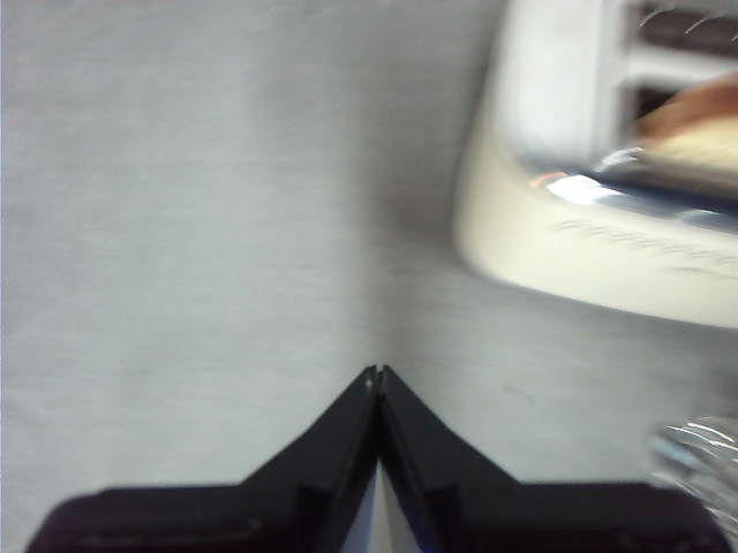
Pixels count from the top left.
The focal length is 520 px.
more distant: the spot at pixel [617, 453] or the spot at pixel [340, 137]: spot at pixel [340, 137]
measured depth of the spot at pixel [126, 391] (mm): 404
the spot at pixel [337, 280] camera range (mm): 420
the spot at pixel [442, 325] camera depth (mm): 406
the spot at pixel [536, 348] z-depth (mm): 397
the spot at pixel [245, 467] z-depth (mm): 384
